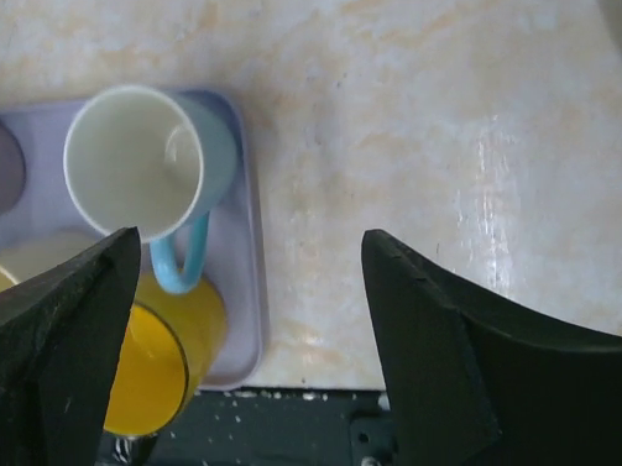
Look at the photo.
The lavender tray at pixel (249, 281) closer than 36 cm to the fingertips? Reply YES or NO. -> YES
